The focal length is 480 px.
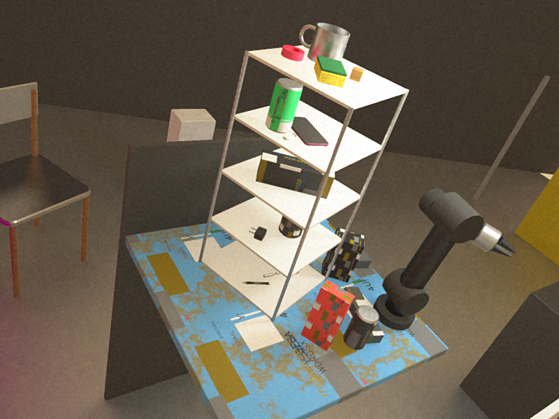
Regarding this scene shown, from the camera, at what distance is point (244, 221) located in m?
1.44

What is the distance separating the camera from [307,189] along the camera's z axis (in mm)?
1328

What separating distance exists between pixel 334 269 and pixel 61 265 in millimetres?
1620

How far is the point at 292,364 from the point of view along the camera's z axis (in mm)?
1281

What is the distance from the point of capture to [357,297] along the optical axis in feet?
4.95

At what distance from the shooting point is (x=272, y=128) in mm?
1206

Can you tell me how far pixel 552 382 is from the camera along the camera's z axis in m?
2.15

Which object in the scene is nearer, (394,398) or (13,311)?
(13,311)

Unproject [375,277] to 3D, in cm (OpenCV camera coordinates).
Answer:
(33.2, 23.6, 167.3)

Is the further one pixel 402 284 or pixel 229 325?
pixel 402 284

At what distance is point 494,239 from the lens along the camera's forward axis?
5.108 feet

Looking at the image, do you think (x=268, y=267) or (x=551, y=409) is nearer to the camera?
(x=551, y=409)

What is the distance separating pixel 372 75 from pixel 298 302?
2.274ft

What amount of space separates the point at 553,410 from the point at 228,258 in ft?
3.14

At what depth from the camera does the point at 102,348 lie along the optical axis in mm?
2188

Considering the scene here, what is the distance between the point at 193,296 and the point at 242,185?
35.9 centimetres

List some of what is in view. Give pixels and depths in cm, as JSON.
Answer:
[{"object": "charger", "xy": [259, 233], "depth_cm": 137.4}, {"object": "box", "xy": [344, 256], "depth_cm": 155.4}, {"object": "sponge", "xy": [330, 71], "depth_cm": 107.8}]

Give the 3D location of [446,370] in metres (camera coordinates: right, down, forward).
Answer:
(0.911, 0.876, 2.631)
